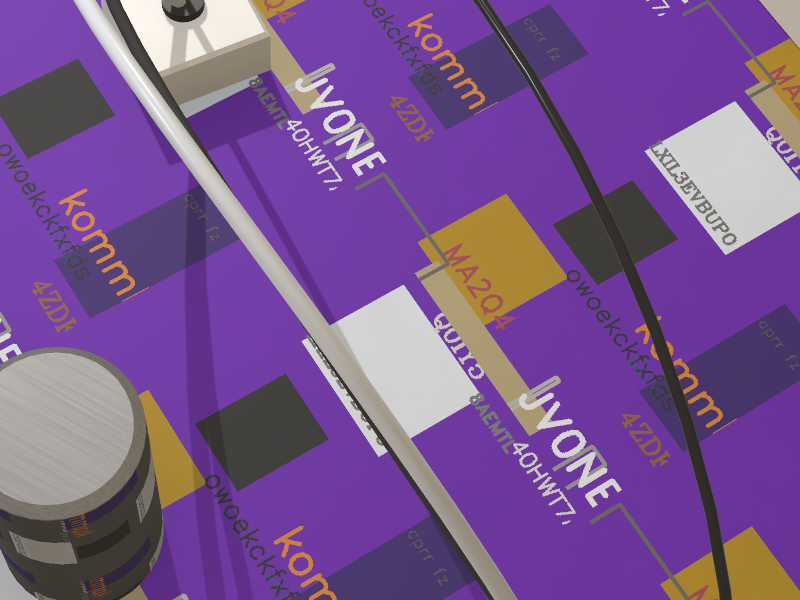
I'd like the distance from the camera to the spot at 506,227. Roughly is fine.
84 centimetres
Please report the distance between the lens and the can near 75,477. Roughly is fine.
65 centimetres
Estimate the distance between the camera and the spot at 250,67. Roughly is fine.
86 centimetres
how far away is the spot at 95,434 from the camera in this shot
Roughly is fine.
66 centimetres
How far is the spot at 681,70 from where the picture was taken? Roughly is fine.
88 centimetres
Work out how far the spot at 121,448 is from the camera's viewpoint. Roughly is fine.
66 centimetres
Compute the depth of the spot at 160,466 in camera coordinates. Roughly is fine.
78 centimetres
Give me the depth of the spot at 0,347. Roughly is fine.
80 centimetres
